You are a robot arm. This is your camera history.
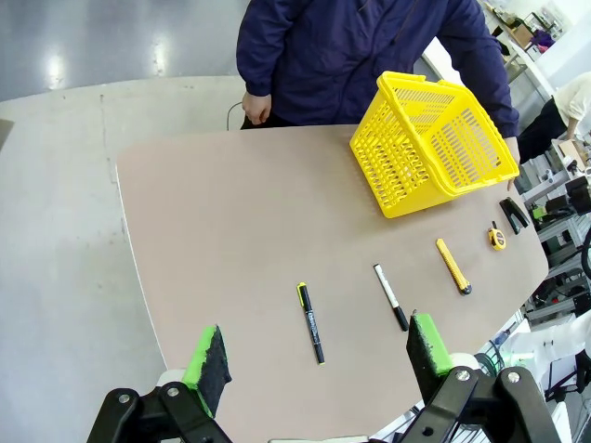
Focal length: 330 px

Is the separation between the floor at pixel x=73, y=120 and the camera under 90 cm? No
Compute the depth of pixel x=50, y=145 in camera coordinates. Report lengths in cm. Maybe 125.6 cm.
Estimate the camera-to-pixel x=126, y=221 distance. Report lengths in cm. Maybe 45.7 cm.
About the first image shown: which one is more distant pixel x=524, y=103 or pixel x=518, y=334 Pixel x=524, y=103 lies farther out.
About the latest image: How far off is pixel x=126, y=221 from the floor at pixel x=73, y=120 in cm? I'd say 132.7 cm.
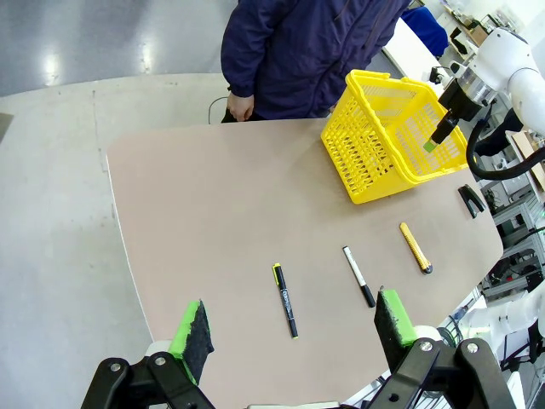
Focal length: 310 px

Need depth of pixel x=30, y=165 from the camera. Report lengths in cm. Around 114.0 cm.
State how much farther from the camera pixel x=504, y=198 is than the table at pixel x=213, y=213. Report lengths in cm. It's 225.2 cm deeper.
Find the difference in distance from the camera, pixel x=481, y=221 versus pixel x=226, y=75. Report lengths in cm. Roughly 13.2 cm farther from the camera.
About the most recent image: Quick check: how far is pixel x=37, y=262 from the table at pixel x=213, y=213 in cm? roughly 105.8 cm
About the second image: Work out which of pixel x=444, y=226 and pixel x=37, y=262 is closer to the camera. Looks like pixel x=444, y=226.
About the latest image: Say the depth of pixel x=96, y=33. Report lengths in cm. It's about 158.3 cm away.
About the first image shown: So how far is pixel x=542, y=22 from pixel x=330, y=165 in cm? Estimated: 386.2 cm.
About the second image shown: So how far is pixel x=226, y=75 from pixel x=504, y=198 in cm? Around 334.1 cm, point to point.
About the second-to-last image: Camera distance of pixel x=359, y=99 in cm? I'd estimate 88.5 cm.
